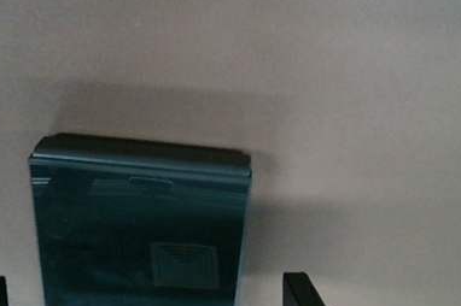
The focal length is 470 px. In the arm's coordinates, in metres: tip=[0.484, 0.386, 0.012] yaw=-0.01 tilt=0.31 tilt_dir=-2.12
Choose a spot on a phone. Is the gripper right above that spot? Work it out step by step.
Phone: at (143, 242)
Where the gripper would land: (146, 282)
Gap right in the picture: about 0.000 m
Gap up in the picture: about 0.021 m
Picture right, in the arm's axes = (cos(yaw), sin(yaw)) = (cos(-0.01), sin(-0.01)) = (1.000, -0.010)
Picture up, in the arm's axes = (-sin(yaw), cos(yaw)) = (0.010, 1.000)
Move = gap right * picture right + gap up * picture up = 0.000 * (1.000, -0.010) + 0.021 * (0.010, 1.000) = (0.000, 0.021) m
Goal = tip + move = (0.484, 0.386) + (0.000, 0.021) = (0.484, 0.407) m
Distance to move = sqrt(0.000^2 + 0.021^2) = 0.021 m
Lined up (within 0.02 m)? 0.021 >= 0.02, so no
